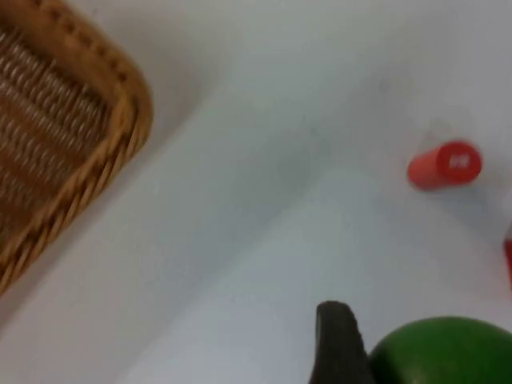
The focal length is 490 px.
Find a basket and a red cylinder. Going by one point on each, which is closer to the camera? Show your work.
Basket: at (77, 110), depth ≈ 37.6 cm
Red cylinder: at (452, 164), depth ≈ 31.4 cm
Comparison: 31.4 < 37.6
Closer: red cylinder
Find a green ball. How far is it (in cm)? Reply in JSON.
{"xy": [440, 350], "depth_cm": 10.7}
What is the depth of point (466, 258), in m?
0.37
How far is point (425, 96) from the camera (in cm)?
37.9
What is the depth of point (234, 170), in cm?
37.4
